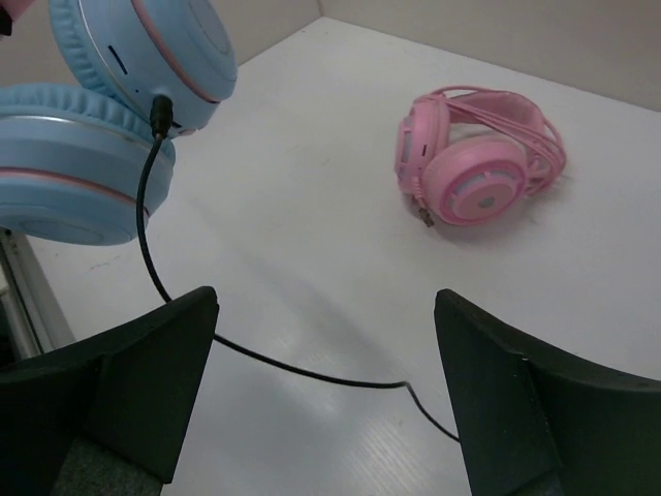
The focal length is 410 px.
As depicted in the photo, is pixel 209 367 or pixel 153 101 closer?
pixel 153 101

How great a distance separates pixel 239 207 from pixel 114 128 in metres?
0.373

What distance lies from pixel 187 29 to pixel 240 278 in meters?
0.327

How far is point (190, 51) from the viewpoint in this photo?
18.1 centimetres

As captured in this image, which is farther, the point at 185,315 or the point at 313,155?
the point at 313,155

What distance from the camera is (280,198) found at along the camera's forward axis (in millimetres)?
542

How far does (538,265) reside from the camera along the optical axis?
40.8cm

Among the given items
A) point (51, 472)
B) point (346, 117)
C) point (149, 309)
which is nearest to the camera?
point (51, 472)

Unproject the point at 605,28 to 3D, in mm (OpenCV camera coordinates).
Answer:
(324, -264, 489)

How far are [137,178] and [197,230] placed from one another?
0.363 meters

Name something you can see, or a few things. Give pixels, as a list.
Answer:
- thin black cable [300,371]

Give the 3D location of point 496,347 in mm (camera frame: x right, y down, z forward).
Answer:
(35, 23, 91)

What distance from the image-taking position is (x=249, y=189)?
56.6 cm

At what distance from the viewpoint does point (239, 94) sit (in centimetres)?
73.5

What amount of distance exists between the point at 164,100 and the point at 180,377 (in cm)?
12.8

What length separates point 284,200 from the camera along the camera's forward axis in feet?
1.762

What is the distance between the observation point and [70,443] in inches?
2.77

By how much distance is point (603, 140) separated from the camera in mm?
494
